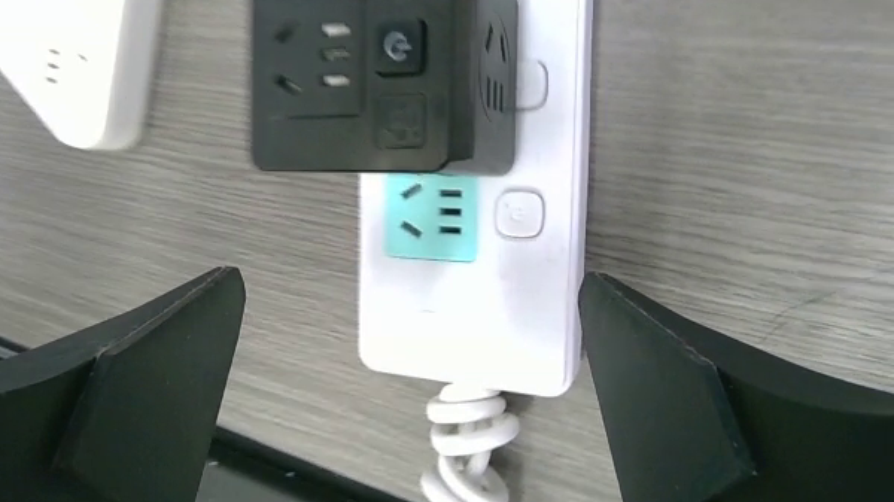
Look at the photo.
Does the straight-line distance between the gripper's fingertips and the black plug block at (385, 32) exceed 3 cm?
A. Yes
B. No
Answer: A
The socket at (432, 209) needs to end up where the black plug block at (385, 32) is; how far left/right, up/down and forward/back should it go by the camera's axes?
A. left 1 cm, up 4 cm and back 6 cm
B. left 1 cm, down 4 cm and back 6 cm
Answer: A
